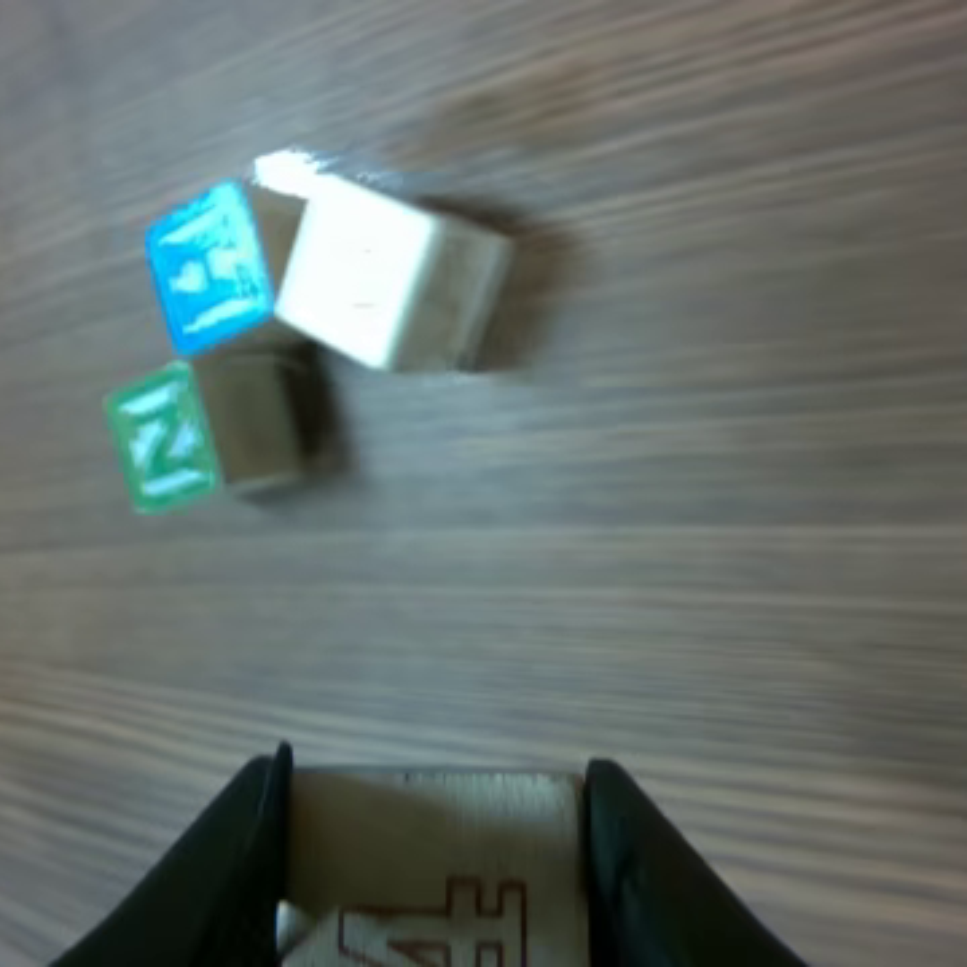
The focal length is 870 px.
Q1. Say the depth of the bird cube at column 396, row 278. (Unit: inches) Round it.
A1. roughly 6in

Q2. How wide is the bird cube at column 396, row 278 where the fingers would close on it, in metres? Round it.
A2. roughly 0.04m

